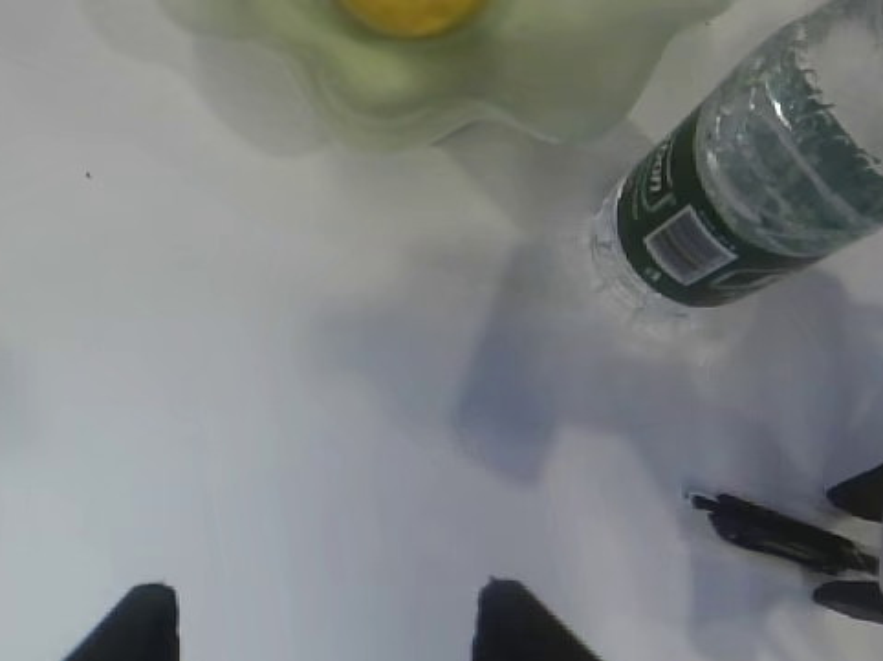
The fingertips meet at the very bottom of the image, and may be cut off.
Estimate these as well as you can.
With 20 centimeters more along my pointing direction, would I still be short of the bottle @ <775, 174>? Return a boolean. false
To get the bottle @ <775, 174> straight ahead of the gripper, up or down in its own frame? up
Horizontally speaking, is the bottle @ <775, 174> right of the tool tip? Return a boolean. true
